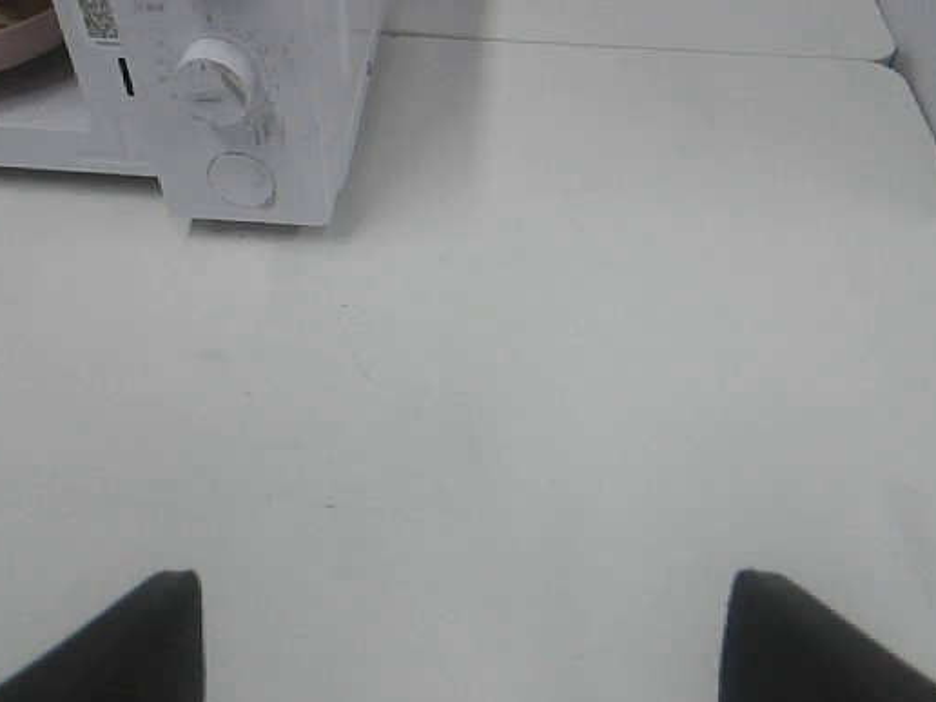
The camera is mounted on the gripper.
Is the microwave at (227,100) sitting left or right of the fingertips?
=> left
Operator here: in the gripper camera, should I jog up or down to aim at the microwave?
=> up
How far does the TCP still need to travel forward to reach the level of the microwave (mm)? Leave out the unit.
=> 364
